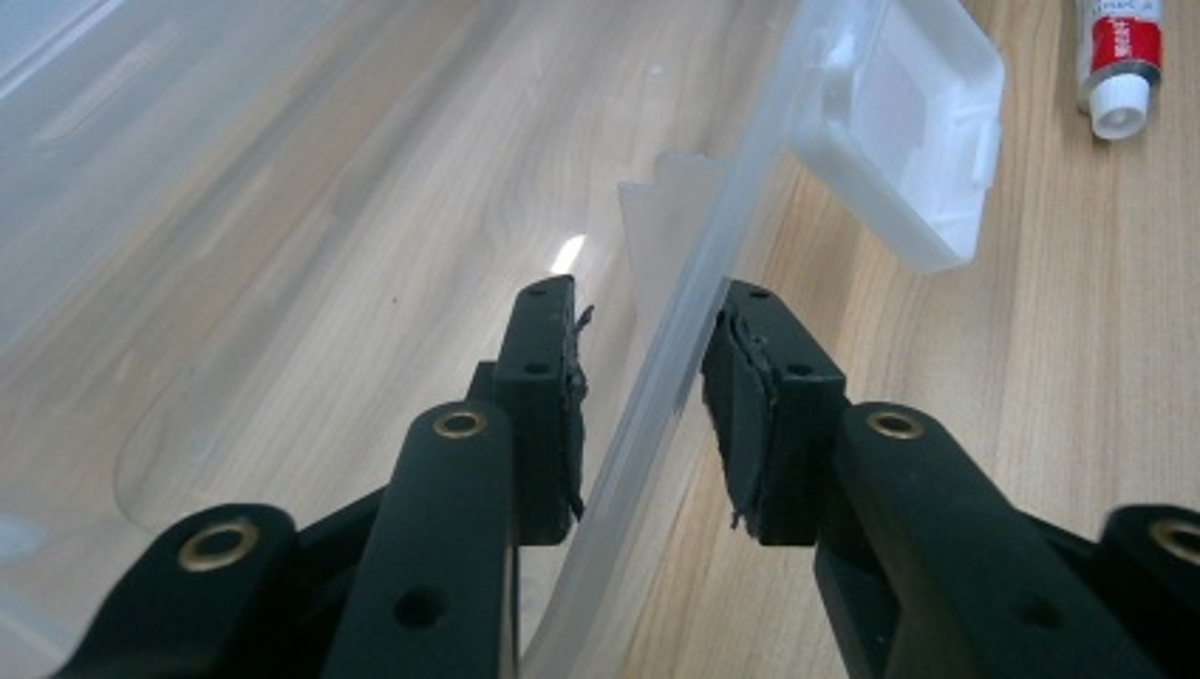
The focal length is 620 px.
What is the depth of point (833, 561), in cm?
7.8
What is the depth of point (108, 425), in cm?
20.2
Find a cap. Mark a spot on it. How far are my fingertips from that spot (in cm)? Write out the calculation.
Where the fingertips would meet: at (654, 350), depth ≈ 11.2 cm
Cap: at (1122, 91), depth ≈ 20.2 cm
Ahead = object depth - fingertip depth = 20.2 - 11.2 = 9.0 cm
Right of the fingertips ≈ 16.3 cm
Down from the fingertips ≈ -8.4 cm
Straight-line distance = √(ahead² + right² + down²) = √(9.0² + 16.3² + (-8.4)²) = 20.4 cm
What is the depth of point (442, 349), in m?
0.201
